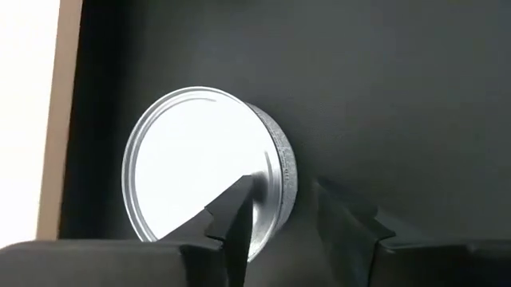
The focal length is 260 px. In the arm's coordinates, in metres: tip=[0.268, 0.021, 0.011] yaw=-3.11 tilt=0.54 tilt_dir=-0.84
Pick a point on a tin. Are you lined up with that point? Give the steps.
Tin: at (203, 163)
Spot straight below the gripper: (281, 190)
Gap right in the picture ≈ -0.036 m
Gap up in the picture ≈ 0.012 m
Picture right, in the arm's axes = (cos(yaw), sin(yaw)) = (cos(-3.11), sin(-3.11)) = (-1.000, -0.032)
Picture up, in the arm's axes = (-sin(yaw), cos(yaw)) = (0.032, -1.000)
Move = gap right · picture right + gap up · picture up = -0.036 · (-1.000, -0.032) + 0.012 · (0.032, -1.000) = (0.036, -0.011) m
Goal = tip + move = (0.268, 0.021) + (0.036, -0.011) = (0.304, 0.010) m
Distance to move = √(0.036² + (-0.011)²) = 0.038 m
Lined up (within 0.02 m)? 0.038 ≥ 0.02, so no
